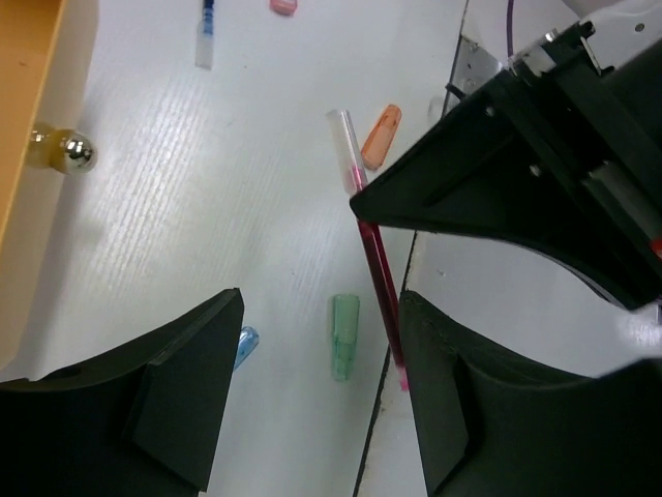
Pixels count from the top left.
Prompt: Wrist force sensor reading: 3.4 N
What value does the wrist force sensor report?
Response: 3.4 N

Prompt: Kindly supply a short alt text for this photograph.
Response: Black gripper parts above a pale surface scattered with small coloured objects.

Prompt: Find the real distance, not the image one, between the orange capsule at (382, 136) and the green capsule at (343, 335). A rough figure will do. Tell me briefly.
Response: 22 cm or so.

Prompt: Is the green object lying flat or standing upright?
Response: Lying flat

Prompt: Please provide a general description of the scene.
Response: Black gripper parts extend into view over a pale, shiny work surface. Several small coloured items, including green, orange and blue ones, are scattered on it, along with a slender tube that is partly dark pink and partly clear. At the left is part of a pale-edged object with an orange-brown interior and a shiny round knob.

